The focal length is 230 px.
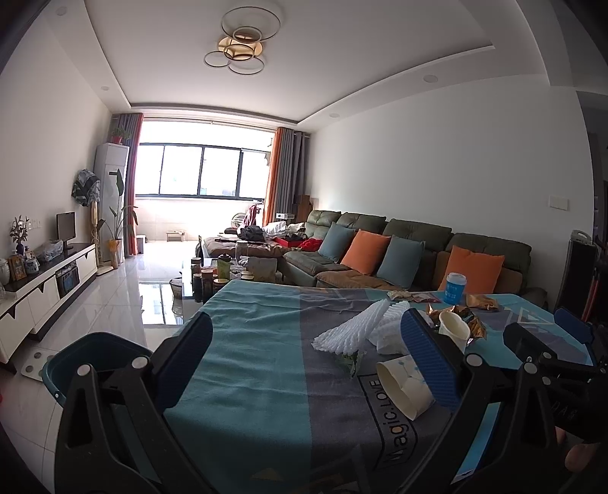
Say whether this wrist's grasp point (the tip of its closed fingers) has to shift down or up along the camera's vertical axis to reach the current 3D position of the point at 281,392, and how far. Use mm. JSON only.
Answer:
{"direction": "down", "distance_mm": 130}

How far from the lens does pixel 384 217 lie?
2.390 metres

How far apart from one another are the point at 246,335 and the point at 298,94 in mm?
3148

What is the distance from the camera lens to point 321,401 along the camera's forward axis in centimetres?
21.5

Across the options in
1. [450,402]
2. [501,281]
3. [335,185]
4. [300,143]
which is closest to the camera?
[450,402]

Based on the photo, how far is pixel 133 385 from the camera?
0.152 ft

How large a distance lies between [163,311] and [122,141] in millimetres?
2764

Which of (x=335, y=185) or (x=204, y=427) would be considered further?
(x=335, y=185)

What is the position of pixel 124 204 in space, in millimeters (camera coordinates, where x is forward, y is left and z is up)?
(2709, 2745, 621)

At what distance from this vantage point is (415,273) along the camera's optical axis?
1.616 meters

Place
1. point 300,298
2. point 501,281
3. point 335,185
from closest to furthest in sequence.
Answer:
point 300,298
point 501,281
point 335,185

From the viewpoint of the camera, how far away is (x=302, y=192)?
4217 mm

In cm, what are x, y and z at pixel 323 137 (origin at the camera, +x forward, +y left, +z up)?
(371.5, -29.8, 185.6)

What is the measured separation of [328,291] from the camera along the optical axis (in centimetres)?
57.8

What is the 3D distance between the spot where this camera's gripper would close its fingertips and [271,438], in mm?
146

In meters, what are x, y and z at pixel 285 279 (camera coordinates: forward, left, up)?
(2.654, 0.241, -0.386)

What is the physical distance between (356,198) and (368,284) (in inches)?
61.54

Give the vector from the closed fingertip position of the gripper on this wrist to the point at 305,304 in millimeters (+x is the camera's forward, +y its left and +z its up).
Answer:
(354, 2, -90)

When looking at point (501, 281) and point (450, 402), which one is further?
point (501, 281)

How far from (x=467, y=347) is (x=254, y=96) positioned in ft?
11.278

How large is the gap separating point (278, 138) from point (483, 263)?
12.246 ft

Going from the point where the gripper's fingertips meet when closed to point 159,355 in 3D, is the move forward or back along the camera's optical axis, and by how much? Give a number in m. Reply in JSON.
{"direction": "back", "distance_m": 0.065}

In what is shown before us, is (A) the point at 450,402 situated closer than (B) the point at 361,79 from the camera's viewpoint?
Yes

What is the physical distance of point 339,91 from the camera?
2443 mm

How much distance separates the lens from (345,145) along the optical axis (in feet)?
10.473

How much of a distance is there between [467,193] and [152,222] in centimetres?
534.4

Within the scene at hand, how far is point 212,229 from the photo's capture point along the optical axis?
4.856m
